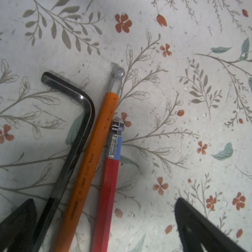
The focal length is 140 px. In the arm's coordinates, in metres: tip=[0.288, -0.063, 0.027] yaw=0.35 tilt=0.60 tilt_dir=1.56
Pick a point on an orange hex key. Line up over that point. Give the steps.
Orange hex key: at (99, 139)
Spot straight below the gripper: (100, 200)
Offset right in the image ≈ -0.001 m
Offset up in the image ≈ 0.042 m
Image right, in the arm's axes = (cos(yaw), sin(yaw)) = (cos(0.35), sin(0.35)) = (0.939, 0.343)
Image up, in the arm's axes = (-sin(yaw), cos(yaw)) = (-0.343, 0.939)
Move = offset right × image right + offset up × image up = -0.001 × (0.939, 0.343) + 0.042 × (-0.343, 0.939) = (-0.015, 0.039) m
Goal = tip + move = (0.288, -0.063) + (-0.015, 0.039) = (0.273, -0.024) m
Length of the move = √((-0.015)² + 0.039²) = 0.042 m
Lined up already (within 0.02 m)? 0.042 ≥ 0.02, so no
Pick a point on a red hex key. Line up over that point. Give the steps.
Red hex key: at (109, 181)
Spot straight below the gripper: (100, 200)
Offset right in the image ≈ 0.007 m
Offset up in the image ≈ 0.012 m
Image right, in the arm's axes = (cos(yaw), sin(yaw)) = (cos(0.35), sin(0.35)) = (0.939, 0.343)
Image up, in the arm's axes = (-sin(yaw), cos(yaw)) = (-0.343, 0.939)
Move = offset right × image right + offset up × image up = 0.007 × (0.939, 0.343) + 0.012 × (-0.343, 0.939) = (0.002, 0.014) m
Goal = tip + move = (0.288, -0.063) + (0.002, 0.014) = (0.290, -0.049) m
Length of the move = √(0.002² + 0.014²) = 0.014 m
Lined up already (within 0.02 m)? 0.014 < 0.02, so yes
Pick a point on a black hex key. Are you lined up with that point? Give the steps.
Black hex key: at (86, 122)
Spot straight below the gripper: (100, 200)
Offset right in the image ≈ -0.010 m
Offset up in the image ≈ 0.054 m
Image right, in the arm's axes = (cos(yaw), sin(yaw)) = (cos(0.35), sin(0.35)) = (0.939, 0.343)
Image up, in the arm's axes = (-sin(yaw), cos(yaw)) = (-0.343, 0.939)
Move = offset right × image right + offset up × image up = -0.010 × (0.939, 0.343) + 0.054 × (-0.343, 0.939) = (-0.028, 0.047) m
Goal = tip + move = (0.288, -0.063) + (-0.028, 0.047) = (0.260, -0.016) m
Length of the move = √((-0.028)² + 0.047²) = 0.055 m
Lined up (within 0.02 m)? 0.055 ≥ 0.02, so no
